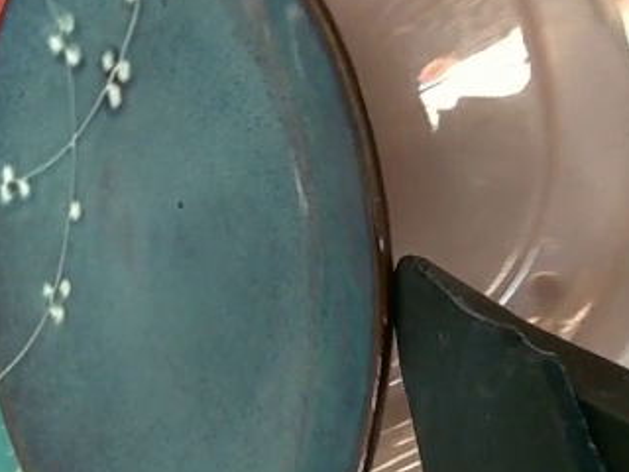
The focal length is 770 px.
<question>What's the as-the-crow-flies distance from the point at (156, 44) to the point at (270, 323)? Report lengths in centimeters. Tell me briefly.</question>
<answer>About 7.0 cm.</answer>
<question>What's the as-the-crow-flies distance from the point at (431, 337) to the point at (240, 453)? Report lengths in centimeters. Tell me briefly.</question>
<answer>About 6.3 cm.</answer>
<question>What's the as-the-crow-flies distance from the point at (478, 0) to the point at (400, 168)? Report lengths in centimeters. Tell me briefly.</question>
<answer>About 6.3 cm.</answer>
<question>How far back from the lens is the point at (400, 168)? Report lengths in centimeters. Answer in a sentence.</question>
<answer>It's roughly 27.8 cm from the lens.</answer>
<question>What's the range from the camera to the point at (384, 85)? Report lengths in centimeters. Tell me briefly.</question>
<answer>Roughly 27.5 cm from the viewpoint.</answer>
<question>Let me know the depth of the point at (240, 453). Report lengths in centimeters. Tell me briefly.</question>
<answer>Somewhere near 17.3 cm.</answer>
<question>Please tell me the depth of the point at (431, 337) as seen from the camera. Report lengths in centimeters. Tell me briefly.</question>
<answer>Around 13.1 cm.</answer>
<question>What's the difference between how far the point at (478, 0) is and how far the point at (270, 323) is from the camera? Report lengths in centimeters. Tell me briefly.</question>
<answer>Approximately 10.2 cm.</answer>
